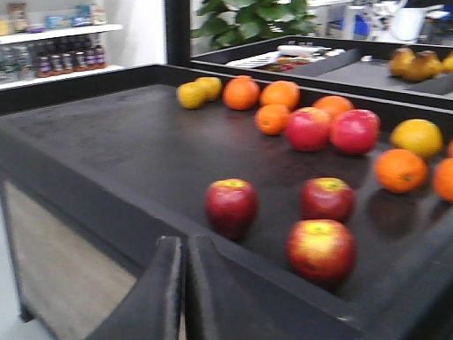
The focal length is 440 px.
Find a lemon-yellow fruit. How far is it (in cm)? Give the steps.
Position in the image: (213, 84)
Edges: (205, 77), (219, 97)
Size in pixels = √((219 − 205)² + (97 − 77)²) = 24 px
Actual size ≈ 7.2 cm
Depth = focal length × actual size ÷ size in pixels = 440 × 7.2 ÷ 24 = 132.0 cm
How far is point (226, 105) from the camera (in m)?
1.29
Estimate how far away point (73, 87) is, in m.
1.39
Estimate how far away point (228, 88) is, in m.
1.22
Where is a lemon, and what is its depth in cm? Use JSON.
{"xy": [418, 135], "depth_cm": 81.8}
